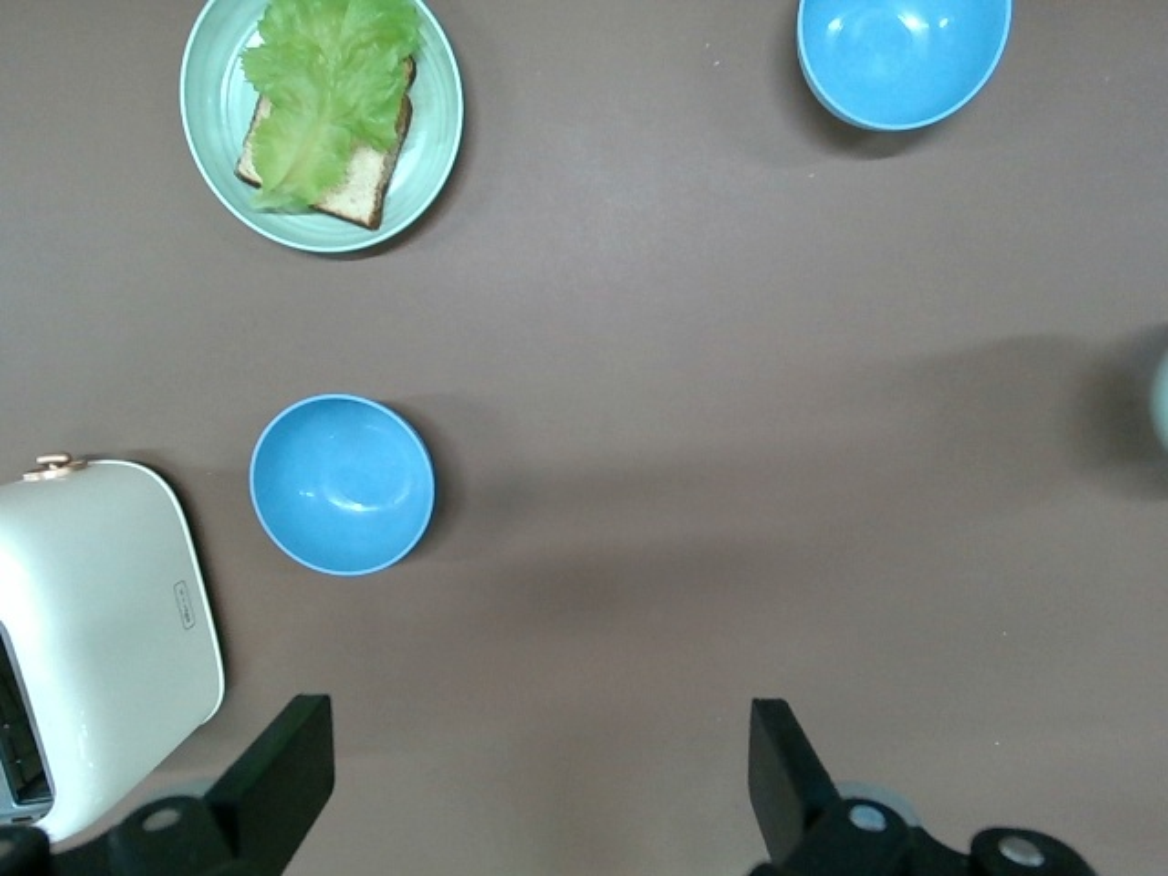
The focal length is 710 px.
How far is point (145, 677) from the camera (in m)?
0.49
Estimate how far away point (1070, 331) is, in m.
0.53
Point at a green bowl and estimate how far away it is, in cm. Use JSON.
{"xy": [216, 99], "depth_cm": 50.4}
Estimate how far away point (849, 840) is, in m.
0.10
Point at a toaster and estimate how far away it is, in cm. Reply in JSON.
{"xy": [112, 661], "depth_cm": 46.4}
